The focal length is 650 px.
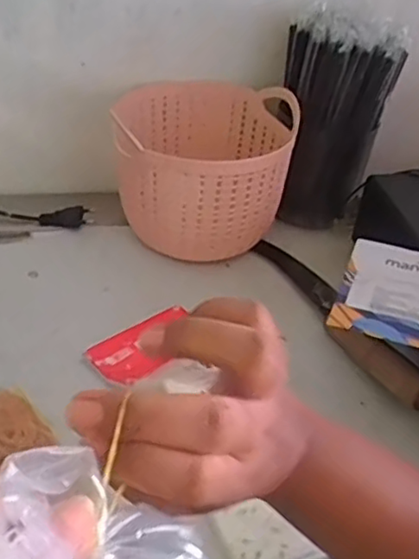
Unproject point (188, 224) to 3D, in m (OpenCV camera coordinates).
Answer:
(-0.019, -0.052, 0.611)

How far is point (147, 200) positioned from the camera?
0.61 m

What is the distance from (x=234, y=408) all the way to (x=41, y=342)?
36.6cm

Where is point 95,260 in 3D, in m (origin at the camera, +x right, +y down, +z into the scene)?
(-0.114, -0.019, 0.649)

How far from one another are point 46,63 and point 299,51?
0.840 feet

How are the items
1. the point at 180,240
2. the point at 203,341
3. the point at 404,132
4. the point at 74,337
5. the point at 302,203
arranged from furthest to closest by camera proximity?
1. the point at 404,132
2. the point at 302,203
3. the point at 180,240
4. the point at 74,337
5. the point at 203,341

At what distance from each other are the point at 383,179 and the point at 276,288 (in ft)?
0.49

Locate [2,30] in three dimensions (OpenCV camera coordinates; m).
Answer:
(-0.203, -0.244, 0.633)

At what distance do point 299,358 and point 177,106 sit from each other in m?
0.31

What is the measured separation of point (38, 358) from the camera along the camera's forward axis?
554mm

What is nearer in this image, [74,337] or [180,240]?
[74,337]

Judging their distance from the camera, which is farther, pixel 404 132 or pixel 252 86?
pixel 404 132

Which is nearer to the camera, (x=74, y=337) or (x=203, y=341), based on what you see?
(x=203, y=341)

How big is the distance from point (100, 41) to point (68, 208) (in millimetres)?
175

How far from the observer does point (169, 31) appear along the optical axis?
2.171 feet

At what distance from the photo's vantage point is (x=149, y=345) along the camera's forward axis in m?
0.26

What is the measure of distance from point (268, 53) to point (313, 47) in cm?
6.8

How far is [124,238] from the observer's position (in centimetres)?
67.1

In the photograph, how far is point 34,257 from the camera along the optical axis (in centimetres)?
64.5

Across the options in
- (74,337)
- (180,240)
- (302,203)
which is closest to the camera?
(74,337)

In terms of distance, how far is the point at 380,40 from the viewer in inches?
23.72

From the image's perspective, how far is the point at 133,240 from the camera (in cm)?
66.4

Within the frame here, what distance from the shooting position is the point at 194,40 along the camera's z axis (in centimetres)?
66.8
